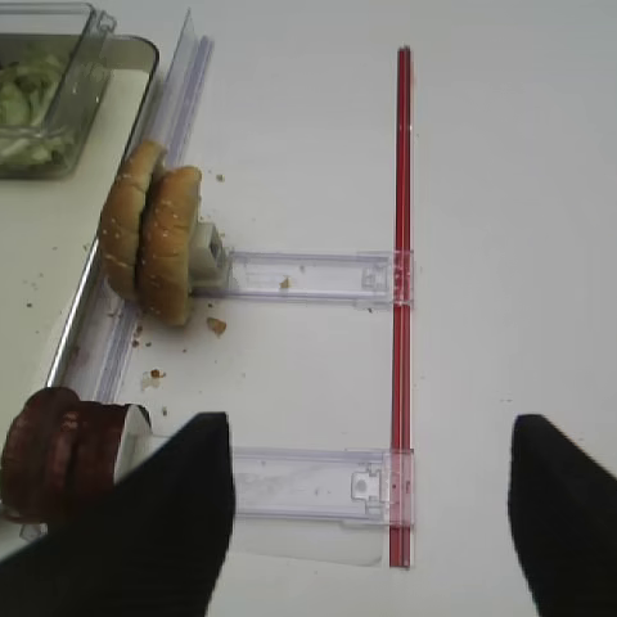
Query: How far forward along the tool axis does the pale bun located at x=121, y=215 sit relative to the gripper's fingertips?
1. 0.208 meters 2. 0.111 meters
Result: 1
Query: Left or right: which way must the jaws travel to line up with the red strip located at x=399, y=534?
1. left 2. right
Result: 2
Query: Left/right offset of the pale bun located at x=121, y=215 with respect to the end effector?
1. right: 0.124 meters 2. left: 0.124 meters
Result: 2
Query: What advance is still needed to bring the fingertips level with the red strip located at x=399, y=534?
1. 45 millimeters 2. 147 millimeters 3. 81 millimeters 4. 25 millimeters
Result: 2
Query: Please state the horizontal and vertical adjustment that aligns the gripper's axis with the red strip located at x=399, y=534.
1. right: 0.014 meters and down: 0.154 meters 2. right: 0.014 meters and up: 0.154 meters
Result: 1
